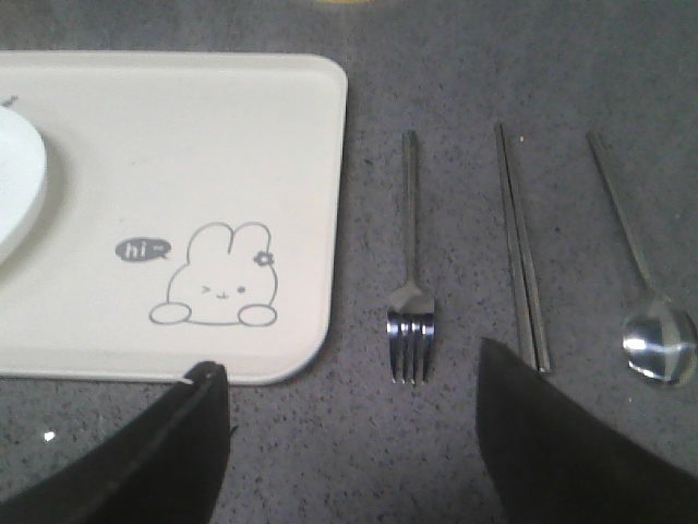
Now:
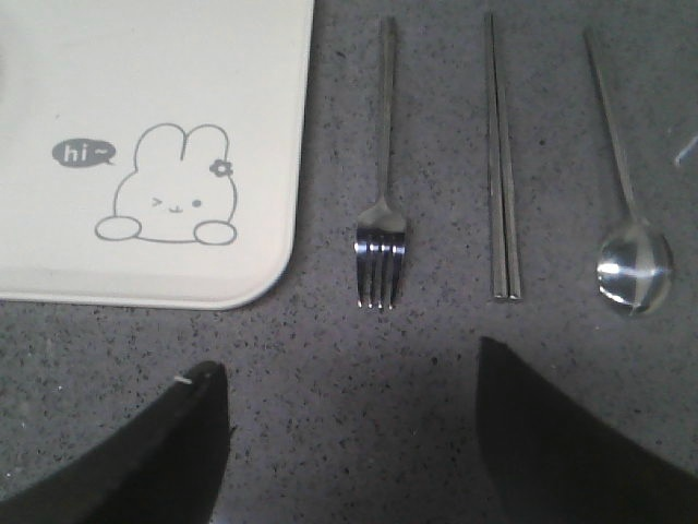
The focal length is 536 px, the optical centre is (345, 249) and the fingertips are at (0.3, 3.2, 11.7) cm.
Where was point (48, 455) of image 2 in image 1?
out of view
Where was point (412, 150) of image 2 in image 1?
[436, 239]
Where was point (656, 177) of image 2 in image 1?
[670, 257]
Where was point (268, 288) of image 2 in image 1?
[306, 364]
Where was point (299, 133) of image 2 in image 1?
[333, 227]
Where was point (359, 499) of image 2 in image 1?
out of view
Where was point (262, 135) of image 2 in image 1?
[300, 230]
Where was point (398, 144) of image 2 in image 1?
[423, 234]
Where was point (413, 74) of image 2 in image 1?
[434, 176]
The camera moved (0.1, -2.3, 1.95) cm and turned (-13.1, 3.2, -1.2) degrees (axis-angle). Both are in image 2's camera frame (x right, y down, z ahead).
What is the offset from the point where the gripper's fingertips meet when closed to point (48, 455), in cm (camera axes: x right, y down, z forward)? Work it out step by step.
In image 1: out of view, so can't triangulate
Depth ≈ 22.2 cm
Right of the camera = (x - centre x) × depth / focal length = (48 - 345) × 22.2 / 536 = -12.3 cm
Down from the camera = (y - centre y) × depth / focal length = (455 - 249) × 22.2 / 536 = 8.5 cm
Offset = (right, down, depth) - fingertips = (-12.3, 8.5, 22.2) - (0.3, 3.2, 11.7) = (-12.6, 5.3, 10.5) cm
Is that point where the fingertips would close? no
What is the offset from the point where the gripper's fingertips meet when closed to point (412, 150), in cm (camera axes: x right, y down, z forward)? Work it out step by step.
In image 1: (436, 239)
Lens distortion: small
Corrected for the turn = (436, 239) rotated by (13.1, -3.2, 1.2) degrees = (409, 116)
Shift in y = 116 - 150 = -34 px
Pixels from centre = 116 - 249 = -133 px
Depth = (focal length × move down - pixels from centre × move ahead) / shift = (536 × (-2.3) - (-133) × 1.95) / (-34) = (-1232.8 - (-259.35)) / (-34) = -973.45 / (-34) = 28.6 cm
Right of the camera = (x - centre x) × depth / focal length = (412 - 345) × 28.6 / 536 = 3.6 cm
Down from the camera = (y - centre y) × depth / focal length = (150 - 249) × 28.6 / 536 = -5.3 cm
Offset = (right, down, depth) - fingertips = (3.6, -5.3, 28.6) - (0.3, 3.2, 11.7) = (3.3, -8.5, 16.9) cm
Is that point where the fingertips would close? no
